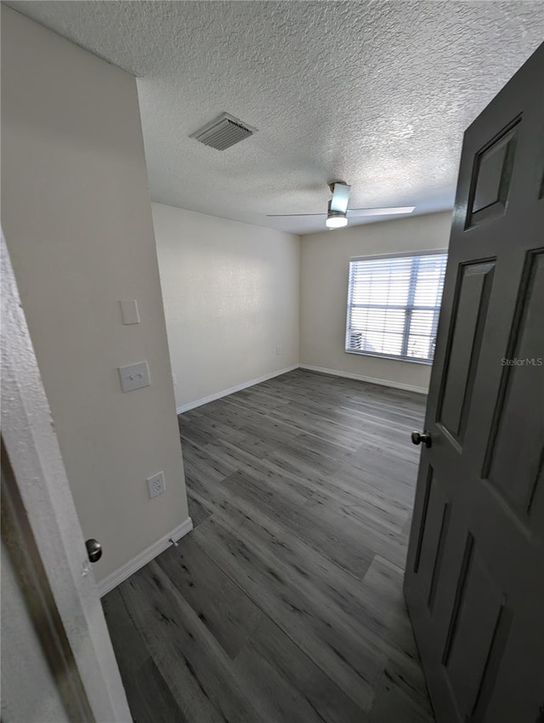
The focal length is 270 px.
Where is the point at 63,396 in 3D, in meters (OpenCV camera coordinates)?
(-0.88, 0.15, 1.12)

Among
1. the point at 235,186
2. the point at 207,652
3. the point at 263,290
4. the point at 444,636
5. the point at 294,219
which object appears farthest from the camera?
the point at 263,290

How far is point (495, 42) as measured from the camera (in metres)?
1.02

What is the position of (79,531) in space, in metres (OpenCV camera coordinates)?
(-0.31, 0.27, 0.43)

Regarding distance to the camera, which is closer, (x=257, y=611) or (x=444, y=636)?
(x=444, y=636)

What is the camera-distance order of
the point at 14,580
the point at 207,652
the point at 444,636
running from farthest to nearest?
the point at 207,652 > the point at 444,636 > the point at 14,580

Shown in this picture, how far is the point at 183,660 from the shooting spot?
111 centimetres

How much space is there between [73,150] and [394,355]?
4032 millimetres

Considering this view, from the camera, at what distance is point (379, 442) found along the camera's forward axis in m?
2.67

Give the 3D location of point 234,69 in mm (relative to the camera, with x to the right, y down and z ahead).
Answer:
(-159, -1226, 1119)

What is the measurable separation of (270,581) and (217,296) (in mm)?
3003

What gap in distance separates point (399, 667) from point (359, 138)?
2.68m

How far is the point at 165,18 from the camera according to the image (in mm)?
901

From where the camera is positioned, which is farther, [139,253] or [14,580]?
[139,253]

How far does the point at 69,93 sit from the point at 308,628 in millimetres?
2417

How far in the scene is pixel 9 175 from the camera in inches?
35.6

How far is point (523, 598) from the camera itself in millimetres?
549

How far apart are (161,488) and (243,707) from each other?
3.09 feet

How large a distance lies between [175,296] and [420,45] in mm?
2701

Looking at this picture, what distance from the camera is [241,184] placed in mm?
2297

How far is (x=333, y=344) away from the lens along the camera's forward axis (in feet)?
15.1

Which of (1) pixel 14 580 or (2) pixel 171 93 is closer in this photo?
(1) pixel 14 580

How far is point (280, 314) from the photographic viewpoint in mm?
4566
